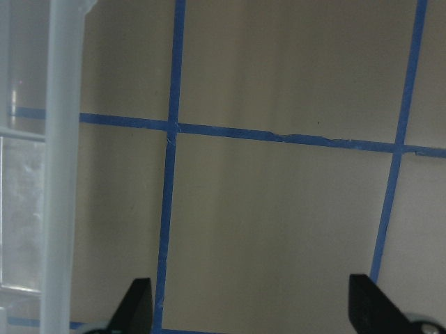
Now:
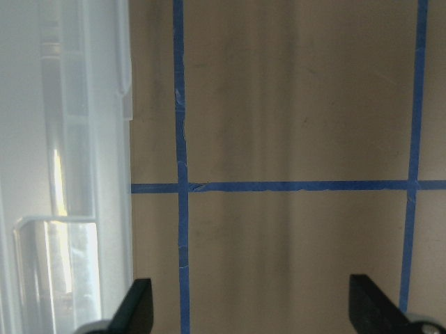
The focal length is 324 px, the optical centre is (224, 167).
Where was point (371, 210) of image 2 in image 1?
[131, 148]
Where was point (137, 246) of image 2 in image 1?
out of view
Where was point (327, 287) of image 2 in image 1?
[88, 221]
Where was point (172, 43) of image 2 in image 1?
out of view
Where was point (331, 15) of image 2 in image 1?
out of view
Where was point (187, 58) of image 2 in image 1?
out of view
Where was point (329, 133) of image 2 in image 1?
[87, 65]
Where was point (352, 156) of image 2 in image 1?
[111, 91]
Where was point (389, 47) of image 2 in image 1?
out of view
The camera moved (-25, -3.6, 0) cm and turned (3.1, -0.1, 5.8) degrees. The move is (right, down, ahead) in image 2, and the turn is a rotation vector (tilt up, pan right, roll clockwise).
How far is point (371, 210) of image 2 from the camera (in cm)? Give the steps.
In image 1: (131, 148)
Lens distortion: small
Corrected for the turn = (131, 148) rotated by (-3.1, 0.1, -5.8) degrees = (131, 175)
Shift in x = 131 - 371 = -240 px
Pixels from centre = 131 - 224 = -93 px
Depth = (focal length × move right - pixels from centre × move ahead) / shift = (324 × (-25) - (-93) × 0) / (-240) = (-8100 - 0) / (-240) = -8100 / (-240) = 33.8 cm
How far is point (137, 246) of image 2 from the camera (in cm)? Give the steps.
In image 1: out of view, so can't triangulate
Depth by eye ≈ 33.6 cm
